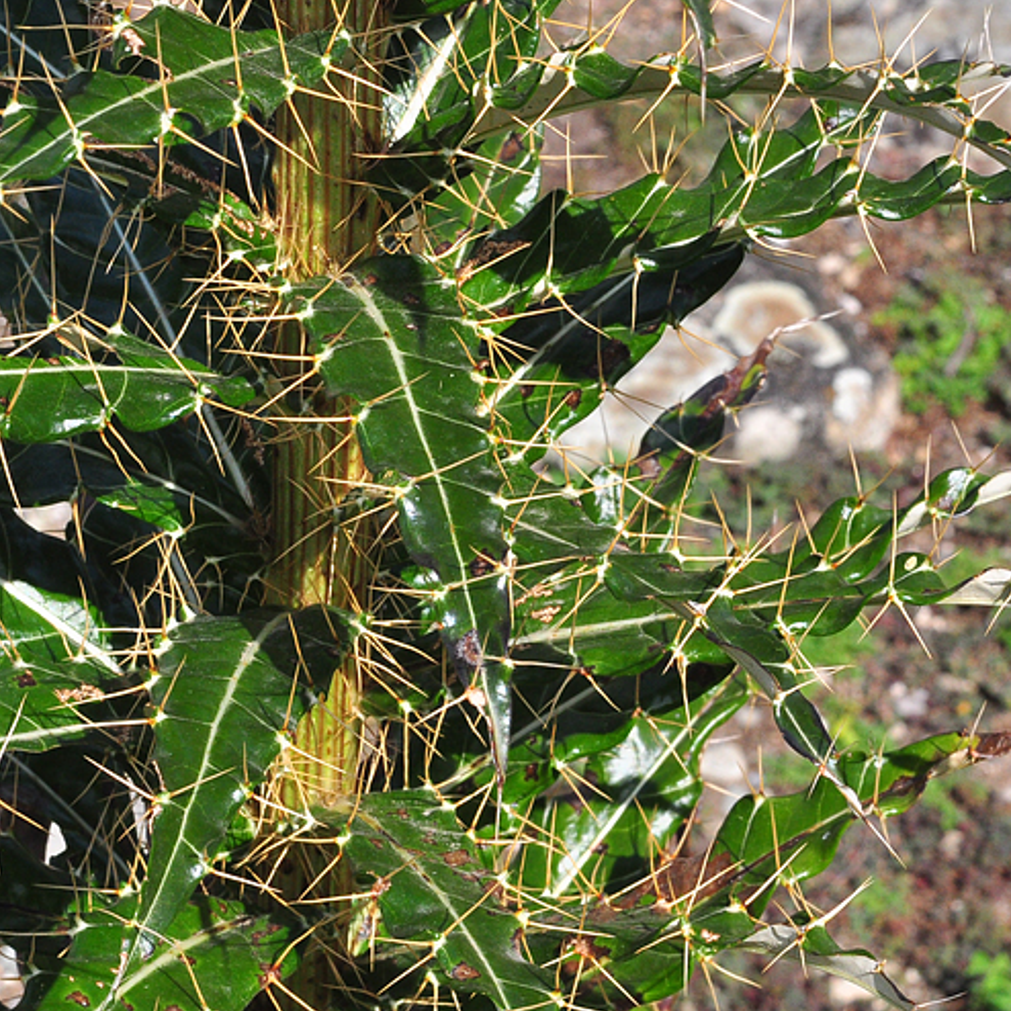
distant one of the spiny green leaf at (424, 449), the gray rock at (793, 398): gray rock
